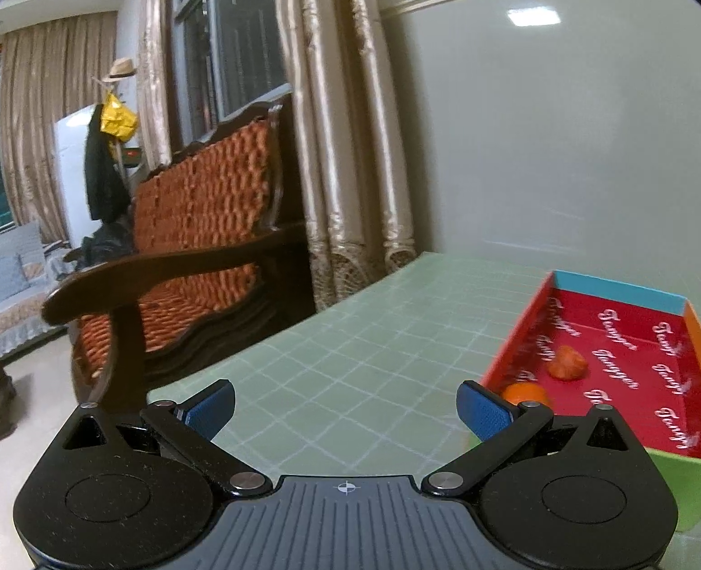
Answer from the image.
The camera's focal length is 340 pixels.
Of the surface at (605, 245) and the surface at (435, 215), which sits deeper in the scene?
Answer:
The surface at (435, 215).
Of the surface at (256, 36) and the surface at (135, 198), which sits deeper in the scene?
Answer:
The surface at (135, 198).
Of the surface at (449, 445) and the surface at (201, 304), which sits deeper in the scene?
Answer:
The surface at (201, 304).
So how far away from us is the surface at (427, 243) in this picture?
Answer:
69.5 cm.
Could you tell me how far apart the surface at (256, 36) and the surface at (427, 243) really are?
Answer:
123.4 cm.
